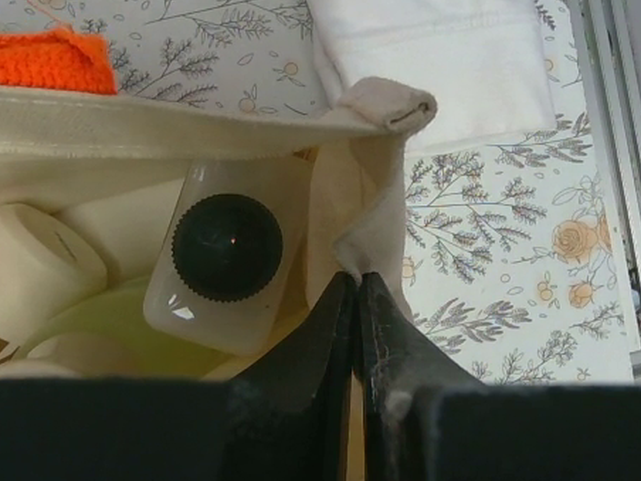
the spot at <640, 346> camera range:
40 cm
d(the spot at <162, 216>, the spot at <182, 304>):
17 cm
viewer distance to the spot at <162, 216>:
35 cm
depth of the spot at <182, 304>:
20 cm
